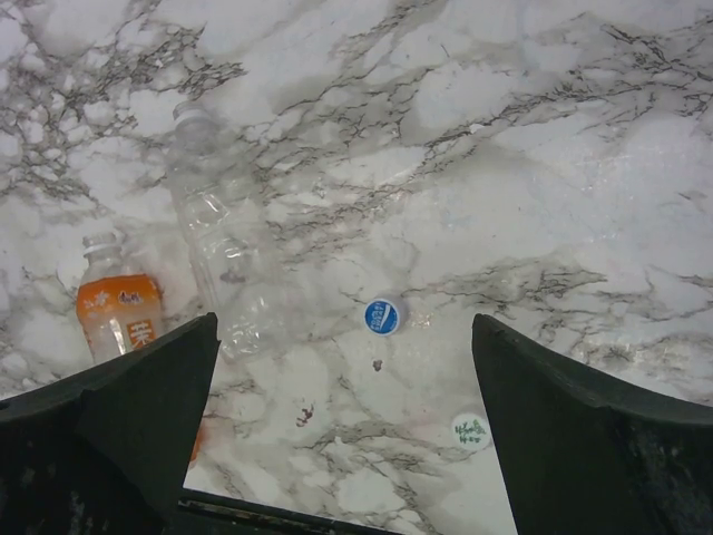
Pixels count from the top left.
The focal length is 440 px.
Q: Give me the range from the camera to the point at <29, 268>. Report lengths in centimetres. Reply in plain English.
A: The estimated depth of the point at <29, 268> from the camera is 47.1 cm.
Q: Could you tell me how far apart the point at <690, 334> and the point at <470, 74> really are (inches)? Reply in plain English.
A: A straight line from the point at <690, 334> to the point at <470, 74> would be 8.6 in long.
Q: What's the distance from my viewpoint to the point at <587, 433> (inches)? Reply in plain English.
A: Relative to the camera, the point at <587, 433> sits at a depth of 2.9 in.
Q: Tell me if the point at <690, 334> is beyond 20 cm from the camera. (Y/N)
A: Y
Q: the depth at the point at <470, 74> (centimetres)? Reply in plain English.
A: Along the camera's viewing axis, the point at <470, 74> is 29.4 cm out.
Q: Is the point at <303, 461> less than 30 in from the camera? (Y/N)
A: Y
